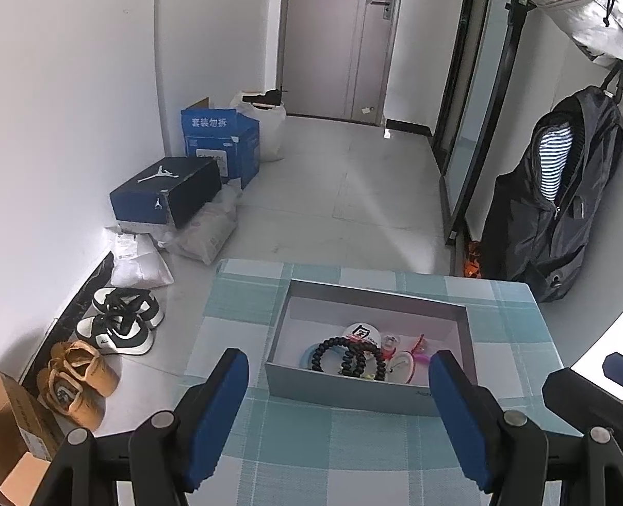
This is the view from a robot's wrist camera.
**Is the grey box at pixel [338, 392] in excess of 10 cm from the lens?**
yes

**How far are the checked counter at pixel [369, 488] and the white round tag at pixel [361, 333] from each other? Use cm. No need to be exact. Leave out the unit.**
16

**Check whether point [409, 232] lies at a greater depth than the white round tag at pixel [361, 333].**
yes

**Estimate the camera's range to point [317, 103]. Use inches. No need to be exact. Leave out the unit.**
91

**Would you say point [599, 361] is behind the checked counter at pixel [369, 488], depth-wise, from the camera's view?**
yes

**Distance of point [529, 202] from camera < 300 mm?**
no

